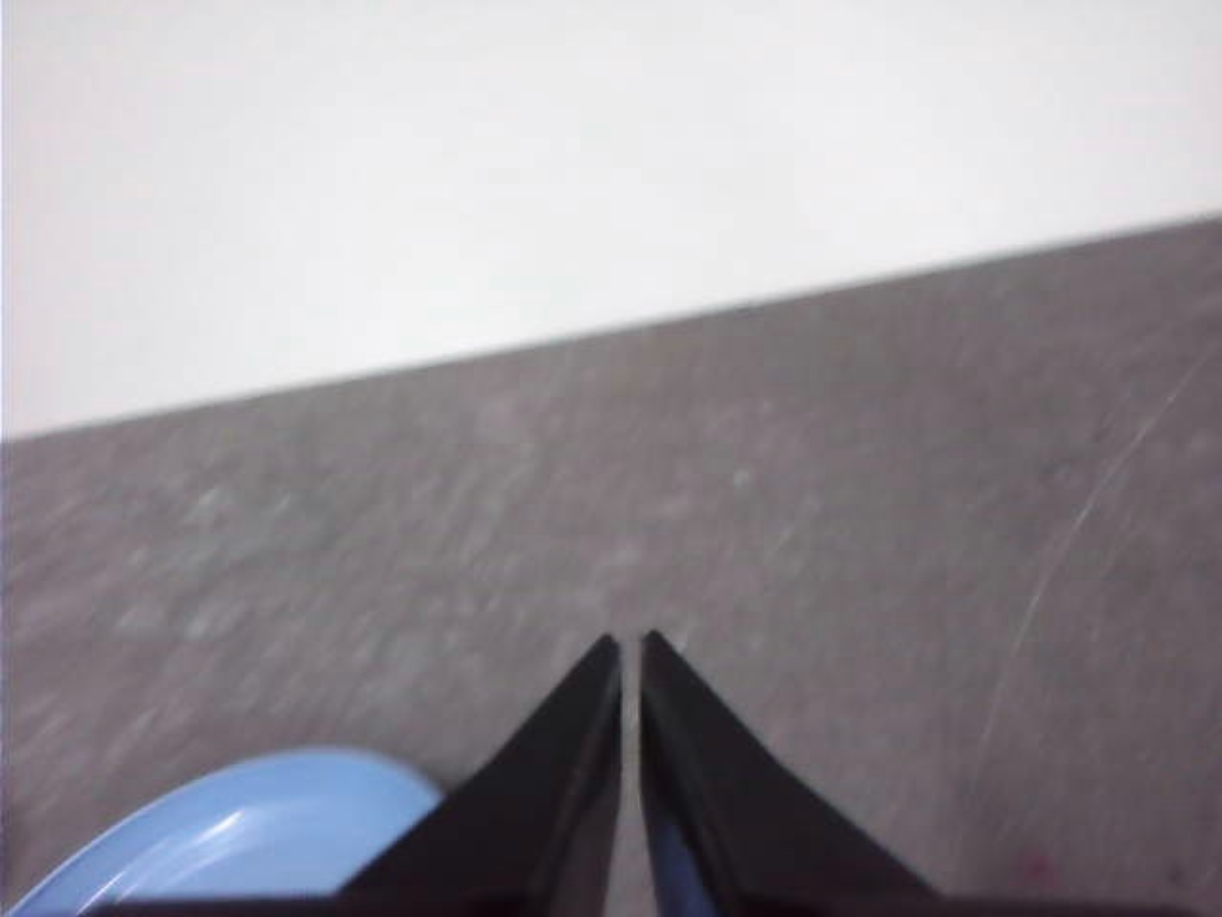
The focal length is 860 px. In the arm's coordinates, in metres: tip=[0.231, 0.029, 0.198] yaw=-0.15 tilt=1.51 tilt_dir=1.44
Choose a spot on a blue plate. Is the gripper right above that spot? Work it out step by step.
Blue plate: at (291, 822)
Going straight down, the gripper lands: below the image
Error right in the image ≈ -0.186 m
Error up in the image ≈ 0.154 m
Image right, in the arm's axes = (cos(yaw), sin(yaw)) = (cos(-0.15), sin(-0.15)) = (0.989, -0.149)
Image up, in the arm's axes = (-sin(yaw), cos(yaw)) = (0.149, 0.989)
Move = error right × image right + error up × image up = -0.186 × (0.989, -0.149) + 0.154 × (0.149, 0.989) = (-0.161, 0.180) m
Goal = tip + move = (0.231, 0.029) + (-0.161, 0.180) = (0.070, 0.209) m
Distance to move = √((-0.161)² + 0.180²) = 0.241 m
Lined up (within 0.02 m)? 0.241 ≥ 0.02, so no
